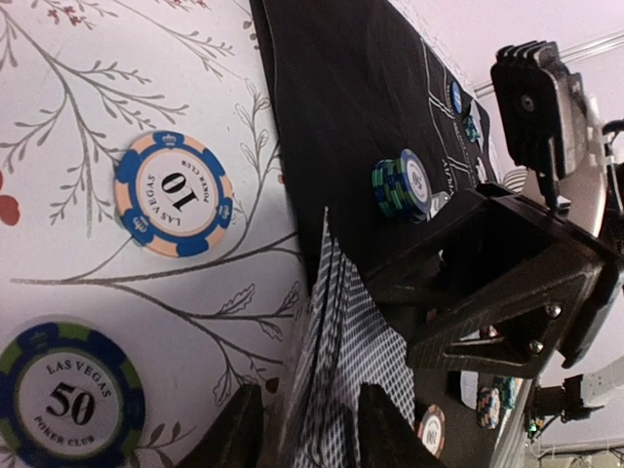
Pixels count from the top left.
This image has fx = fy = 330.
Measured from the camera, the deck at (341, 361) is 11.6 cm away.
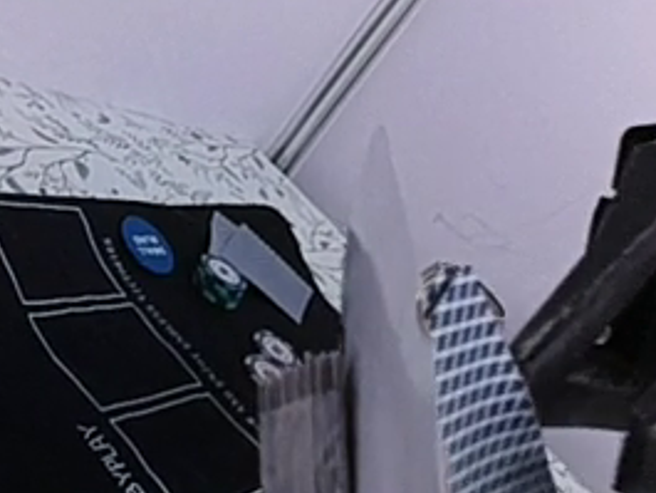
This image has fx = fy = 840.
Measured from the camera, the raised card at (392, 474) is 8.1 cm away.
